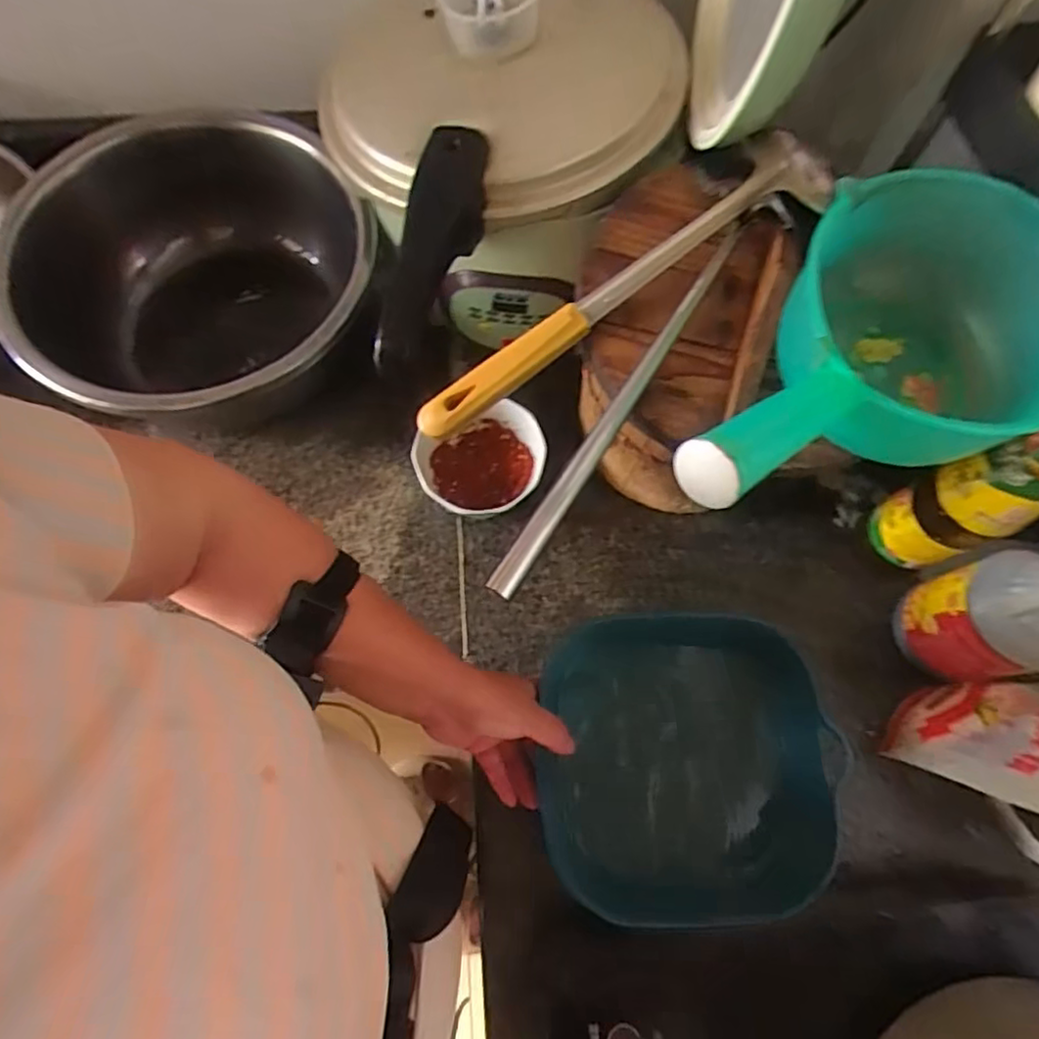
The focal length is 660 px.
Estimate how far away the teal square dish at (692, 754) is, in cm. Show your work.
Edge pixels: (690, 614), (690, 929)
Real size: about 24.3 cm
Apparent size = 929 - 614 = 315 px
Depth = focal length * real size / apparent size = 660 * 24.3 / 315 = 50.9 cm
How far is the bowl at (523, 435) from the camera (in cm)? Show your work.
Edge pixels: (420, 487), (545, 439)
Real size: about 12.4 cm
Apparent size = sqrt((545 - 420)^2 + (487 - 439)^2) = 134 px
Depth = focal length * real size / apparent size = 660 * 12.4 / 134 = 61.1 cm
